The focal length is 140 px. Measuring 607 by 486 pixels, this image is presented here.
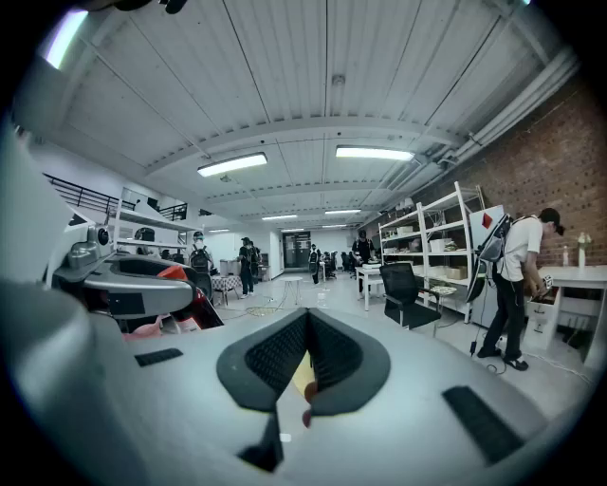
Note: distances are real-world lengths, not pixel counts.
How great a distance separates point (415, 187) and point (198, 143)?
4.534 metres

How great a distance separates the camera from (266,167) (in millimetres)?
2656

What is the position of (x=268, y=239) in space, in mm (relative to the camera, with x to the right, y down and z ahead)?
(-1404, 47, 5122)

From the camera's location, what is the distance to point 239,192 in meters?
3.629

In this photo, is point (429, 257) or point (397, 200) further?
point (397, 200)

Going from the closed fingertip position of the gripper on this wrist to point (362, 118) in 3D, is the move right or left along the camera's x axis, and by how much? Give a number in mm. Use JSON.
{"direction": "right", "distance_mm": 736}

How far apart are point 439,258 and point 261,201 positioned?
4929 mm

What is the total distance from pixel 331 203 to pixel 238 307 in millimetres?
4197

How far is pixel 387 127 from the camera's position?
4.773 feet

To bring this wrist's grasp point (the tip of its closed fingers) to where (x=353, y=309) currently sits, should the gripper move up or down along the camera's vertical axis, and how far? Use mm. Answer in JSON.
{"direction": "down", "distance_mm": 1389}

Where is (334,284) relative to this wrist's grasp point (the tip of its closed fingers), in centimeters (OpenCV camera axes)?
(97.6, 159.4, 484.1)

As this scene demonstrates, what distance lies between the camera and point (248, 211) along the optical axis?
5.113m

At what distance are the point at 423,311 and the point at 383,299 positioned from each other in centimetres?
181.9

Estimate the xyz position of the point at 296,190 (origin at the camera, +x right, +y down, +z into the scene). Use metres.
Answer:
(-0.276, -1.215, 3.502)

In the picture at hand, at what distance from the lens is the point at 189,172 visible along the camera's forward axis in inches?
91.61

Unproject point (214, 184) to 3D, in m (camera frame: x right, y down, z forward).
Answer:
(-2.267, -1.318, 3.033)

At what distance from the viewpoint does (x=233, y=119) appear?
1.425 meters

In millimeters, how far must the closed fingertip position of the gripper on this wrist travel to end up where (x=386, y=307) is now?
1888

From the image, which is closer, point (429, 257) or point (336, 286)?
point (429, 257)

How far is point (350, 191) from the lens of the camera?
3.891 m

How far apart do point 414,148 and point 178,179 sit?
4.913 m

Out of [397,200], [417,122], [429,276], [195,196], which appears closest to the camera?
[417,122]

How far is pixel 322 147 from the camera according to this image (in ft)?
7.157

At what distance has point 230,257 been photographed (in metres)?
5.217

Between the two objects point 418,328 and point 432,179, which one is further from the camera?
point 432,179

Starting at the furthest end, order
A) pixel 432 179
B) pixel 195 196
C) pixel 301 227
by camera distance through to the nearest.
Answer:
pixel 301 227, pixel 195 196, pixel 432 179

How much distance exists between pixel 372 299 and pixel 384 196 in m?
3.191
